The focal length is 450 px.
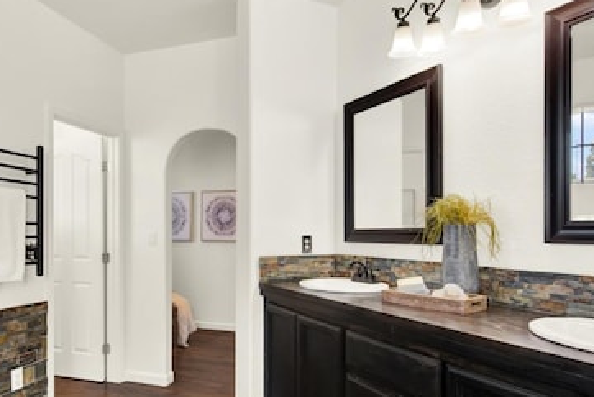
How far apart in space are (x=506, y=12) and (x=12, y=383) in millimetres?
3107

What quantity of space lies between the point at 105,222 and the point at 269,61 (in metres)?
1.84

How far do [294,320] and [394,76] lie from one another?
145cm

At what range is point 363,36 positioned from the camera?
287 cm

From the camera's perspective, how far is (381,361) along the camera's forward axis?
1771 mm

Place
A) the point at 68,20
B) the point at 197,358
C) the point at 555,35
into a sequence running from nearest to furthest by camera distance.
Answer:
1. the point at 555,35
2. the point at 68,20
3. the point at 197,358

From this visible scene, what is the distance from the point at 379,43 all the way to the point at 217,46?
1344mm

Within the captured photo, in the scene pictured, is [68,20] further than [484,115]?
Yes

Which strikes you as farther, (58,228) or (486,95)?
(58,228)

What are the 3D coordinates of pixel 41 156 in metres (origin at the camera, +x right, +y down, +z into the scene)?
(-1.61, -0.26, 2.65)

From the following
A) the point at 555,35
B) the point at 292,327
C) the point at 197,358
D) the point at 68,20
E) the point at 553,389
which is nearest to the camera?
the point at 553,389

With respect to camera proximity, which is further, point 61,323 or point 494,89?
point 61,323

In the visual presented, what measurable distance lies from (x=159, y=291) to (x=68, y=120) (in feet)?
4.82

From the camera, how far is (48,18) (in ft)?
9.50

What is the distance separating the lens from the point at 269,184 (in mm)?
2787

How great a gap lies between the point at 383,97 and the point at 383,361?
1.50 meters

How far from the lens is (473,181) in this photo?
2173mm

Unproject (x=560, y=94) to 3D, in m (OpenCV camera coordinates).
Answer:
(0.95, -0.37, 1.83)

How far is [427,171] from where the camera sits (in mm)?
2380

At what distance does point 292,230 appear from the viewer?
2.86 metres

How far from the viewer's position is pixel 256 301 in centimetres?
268

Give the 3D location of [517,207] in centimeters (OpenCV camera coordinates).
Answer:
(88, 5, 197)

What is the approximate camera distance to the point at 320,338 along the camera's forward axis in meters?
2.15
